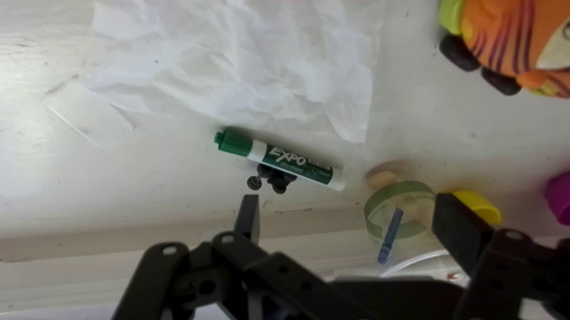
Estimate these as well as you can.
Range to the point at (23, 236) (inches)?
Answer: roughly 13.2 inches
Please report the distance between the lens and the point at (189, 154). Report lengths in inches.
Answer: roughly 10.9 inches
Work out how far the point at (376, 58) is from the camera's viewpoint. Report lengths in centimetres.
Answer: roughly 22.5 centimetres
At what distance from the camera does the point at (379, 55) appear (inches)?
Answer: roughly 8.9 inches
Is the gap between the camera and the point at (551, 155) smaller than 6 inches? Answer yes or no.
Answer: no
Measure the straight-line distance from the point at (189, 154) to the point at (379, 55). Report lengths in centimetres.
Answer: roughly 16.9 centimetres
